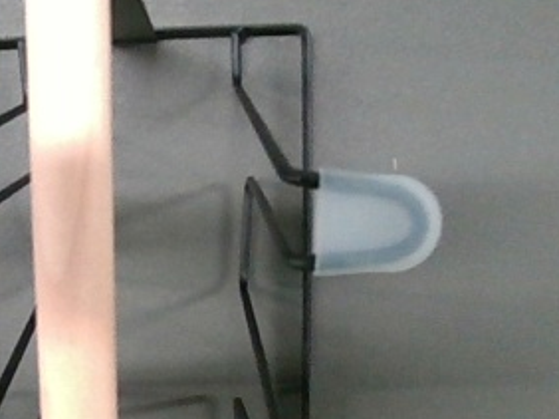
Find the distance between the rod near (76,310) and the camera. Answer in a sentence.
In this image, the depth of the rod near (76,310) is roughly 12 cm.

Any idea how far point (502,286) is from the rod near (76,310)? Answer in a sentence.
The direct distance between point (502,286) and the rod near (76,310) works out to 23 cm.

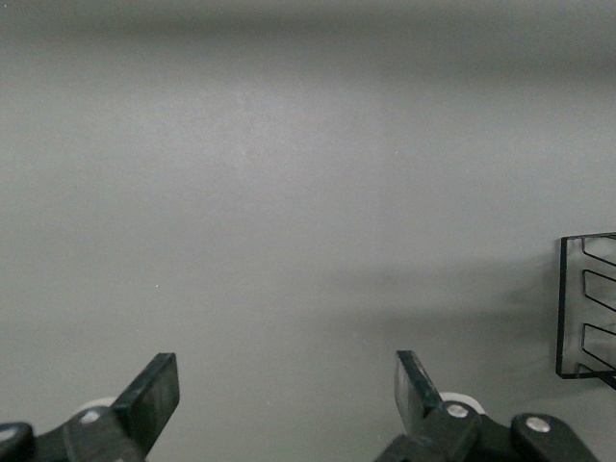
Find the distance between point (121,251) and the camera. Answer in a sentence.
In this image, the depth of point (121,251) is roughly 59 cm.

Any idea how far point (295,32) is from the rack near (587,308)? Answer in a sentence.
The direct distance between point (295,32) and the rack near (587,308) works out to 61 cm.

